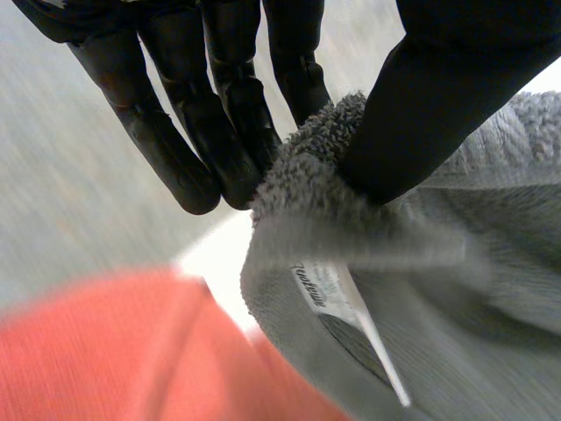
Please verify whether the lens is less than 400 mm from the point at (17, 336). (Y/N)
Y
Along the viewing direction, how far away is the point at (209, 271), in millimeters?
Estimated at 549 mm.
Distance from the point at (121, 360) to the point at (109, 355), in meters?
Around 0.009 m.
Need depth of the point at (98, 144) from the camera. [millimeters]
514 mm.
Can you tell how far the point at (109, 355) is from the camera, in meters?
Its depth is about 0.210 m.
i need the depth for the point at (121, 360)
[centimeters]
20.8 cm, roughly.
